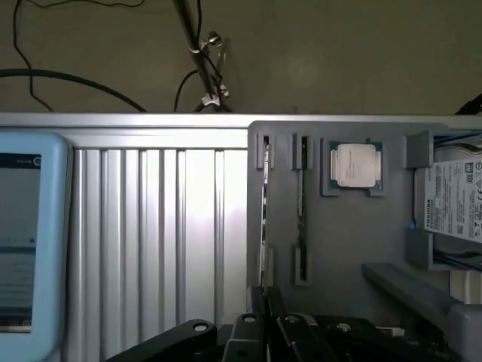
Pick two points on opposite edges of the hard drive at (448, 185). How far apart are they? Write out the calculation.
Physical span ≈ 9.3 cm
Endpoints: (448, 145), (448, 256)
Span in pixels = 256 - 145 = 111 px
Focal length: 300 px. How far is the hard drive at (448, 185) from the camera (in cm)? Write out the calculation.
Distance = focal length × physical span / span in pixels = 300 × 9.3 / 111 = 25.1 cm
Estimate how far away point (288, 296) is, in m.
0.296
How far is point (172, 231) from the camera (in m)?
0.306
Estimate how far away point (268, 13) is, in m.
1.185
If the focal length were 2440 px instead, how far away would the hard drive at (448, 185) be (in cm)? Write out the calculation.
Distance = focal length × physical span / span in pixels = 2440 × 9.3 / 111 = 204.4 cm
